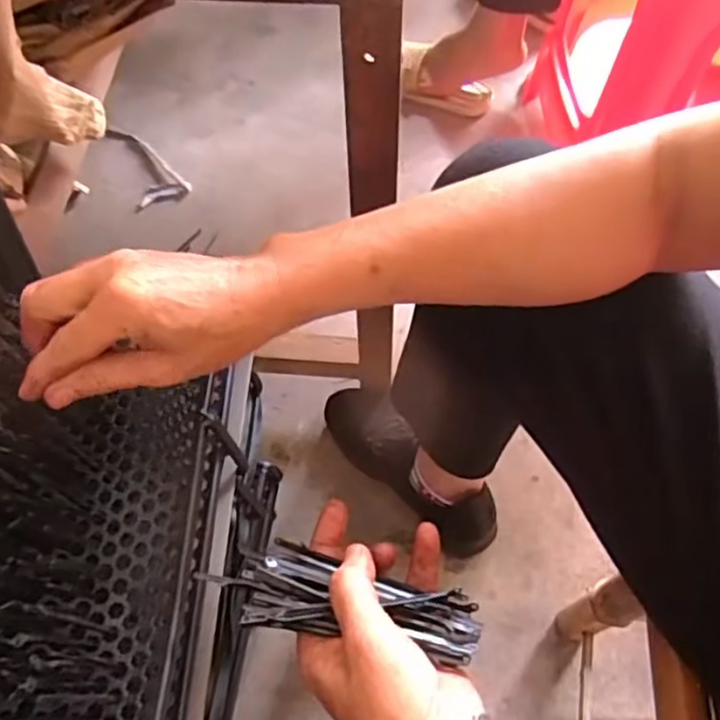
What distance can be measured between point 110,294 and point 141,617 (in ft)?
0.564

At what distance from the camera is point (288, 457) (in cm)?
84.3

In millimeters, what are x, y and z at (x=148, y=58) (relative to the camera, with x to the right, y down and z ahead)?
(-361, -515, 1150)

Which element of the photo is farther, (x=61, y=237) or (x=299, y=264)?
(x=61, y=237)

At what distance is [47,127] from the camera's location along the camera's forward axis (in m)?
0.803

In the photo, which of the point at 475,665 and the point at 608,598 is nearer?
the point at 608,598

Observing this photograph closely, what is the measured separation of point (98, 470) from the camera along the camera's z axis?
1.288 ft

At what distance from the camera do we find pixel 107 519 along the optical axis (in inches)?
14.96

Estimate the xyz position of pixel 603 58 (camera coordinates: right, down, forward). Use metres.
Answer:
(0.413, -0.513, 1.128)

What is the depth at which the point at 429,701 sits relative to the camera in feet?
0.931

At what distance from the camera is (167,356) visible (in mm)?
331

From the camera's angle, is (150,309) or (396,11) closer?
(150,309)

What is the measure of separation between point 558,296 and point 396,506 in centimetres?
48.8

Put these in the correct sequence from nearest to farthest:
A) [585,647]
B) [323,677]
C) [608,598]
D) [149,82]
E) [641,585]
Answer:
[323,677] < [641,585] < [608,598] < [585,647] < [149,82]

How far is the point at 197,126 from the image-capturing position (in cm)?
113.5

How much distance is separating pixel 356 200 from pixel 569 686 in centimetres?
55.7

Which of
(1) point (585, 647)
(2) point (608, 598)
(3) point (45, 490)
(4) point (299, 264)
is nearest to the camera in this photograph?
(4) point (299, 264)

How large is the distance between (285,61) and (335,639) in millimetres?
1090

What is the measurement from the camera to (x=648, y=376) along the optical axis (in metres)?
0.414

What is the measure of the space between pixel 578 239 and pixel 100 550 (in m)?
0.306

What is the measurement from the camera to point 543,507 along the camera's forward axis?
0.793m

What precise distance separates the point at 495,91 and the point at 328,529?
98.5cm

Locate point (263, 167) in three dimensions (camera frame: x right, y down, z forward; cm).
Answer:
(-15.6, -31.2, 109.0)
